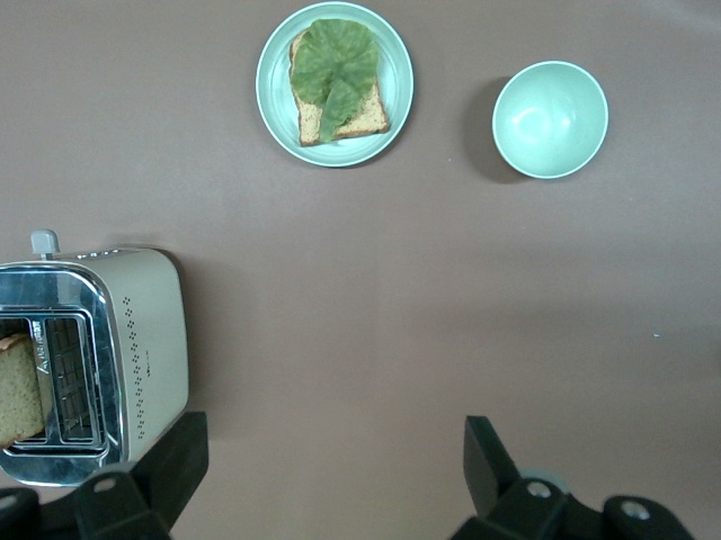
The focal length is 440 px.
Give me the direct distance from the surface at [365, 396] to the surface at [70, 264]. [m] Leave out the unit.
0.404
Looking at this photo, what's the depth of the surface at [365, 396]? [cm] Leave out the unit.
63.5
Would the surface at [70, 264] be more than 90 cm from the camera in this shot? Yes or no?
No
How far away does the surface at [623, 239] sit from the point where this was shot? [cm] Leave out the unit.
58.6
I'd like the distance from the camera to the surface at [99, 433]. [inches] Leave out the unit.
18.6
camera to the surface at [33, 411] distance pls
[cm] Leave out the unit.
46.0
